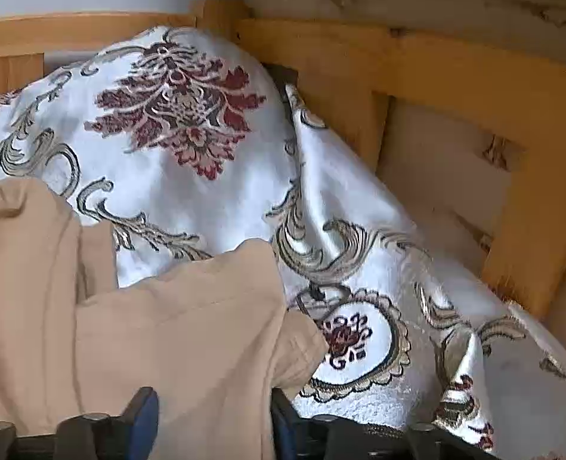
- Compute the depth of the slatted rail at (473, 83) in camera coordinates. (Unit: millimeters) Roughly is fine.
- 259 millimetres.
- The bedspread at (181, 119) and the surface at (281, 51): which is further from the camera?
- The surface at (281, 51).
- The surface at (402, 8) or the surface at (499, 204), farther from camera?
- The surface at (402, 8).
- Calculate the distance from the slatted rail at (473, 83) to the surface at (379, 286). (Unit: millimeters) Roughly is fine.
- 148 millimetres.
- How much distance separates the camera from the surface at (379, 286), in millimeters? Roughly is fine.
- 228 millimetres.
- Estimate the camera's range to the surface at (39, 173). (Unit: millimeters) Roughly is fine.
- 320 millimetres.
